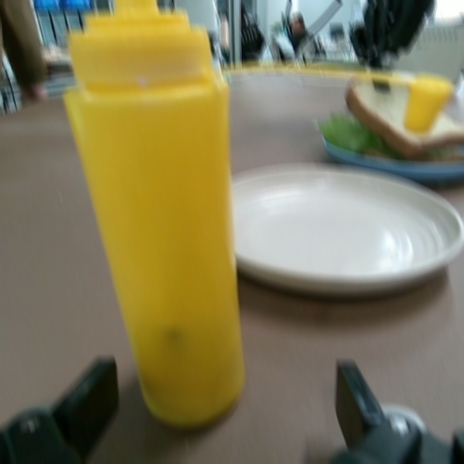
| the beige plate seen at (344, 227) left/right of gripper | Right |
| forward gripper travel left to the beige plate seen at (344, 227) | 15.3 centimeters |
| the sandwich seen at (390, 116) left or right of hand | Right |
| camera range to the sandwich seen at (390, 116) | 42.3 centimeters |
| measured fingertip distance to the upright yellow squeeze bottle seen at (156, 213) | 8.8 centimeters |
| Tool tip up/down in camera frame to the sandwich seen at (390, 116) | Up |
